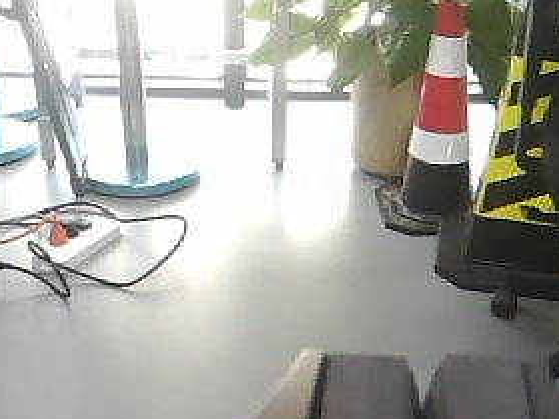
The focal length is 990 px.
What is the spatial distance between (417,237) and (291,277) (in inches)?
13.98

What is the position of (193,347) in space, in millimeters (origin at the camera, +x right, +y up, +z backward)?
(-151, -248, -1805)

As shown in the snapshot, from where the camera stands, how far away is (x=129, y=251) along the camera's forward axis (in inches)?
81.67

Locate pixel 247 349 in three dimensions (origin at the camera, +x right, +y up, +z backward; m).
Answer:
(-0.056, -0.254, -1.813)

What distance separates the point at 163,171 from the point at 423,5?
0.736 metres

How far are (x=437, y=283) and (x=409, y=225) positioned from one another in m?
0.316

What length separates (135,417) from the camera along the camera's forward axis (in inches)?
63.17

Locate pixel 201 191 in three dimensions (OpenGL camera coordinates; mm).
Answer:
(-178, 43, -2338)

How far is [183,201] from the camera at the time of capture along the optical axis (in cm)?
229.2

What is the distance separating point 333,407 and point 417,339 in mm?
1743

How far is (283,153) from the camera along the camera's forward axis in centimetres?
254.7

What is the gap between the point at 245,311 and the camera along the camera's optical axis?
75.74 inches

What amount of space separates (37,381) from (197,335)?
294 millimetres

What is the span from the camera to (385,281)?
79.78 inches

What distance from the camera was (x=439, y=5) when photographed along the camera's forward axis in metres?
2.277

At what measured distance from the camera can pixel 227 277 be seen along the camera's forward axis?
2009 millimetres

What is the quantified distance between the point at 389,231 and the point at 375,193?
0.264m

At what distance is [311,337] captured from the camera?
5.572 feet
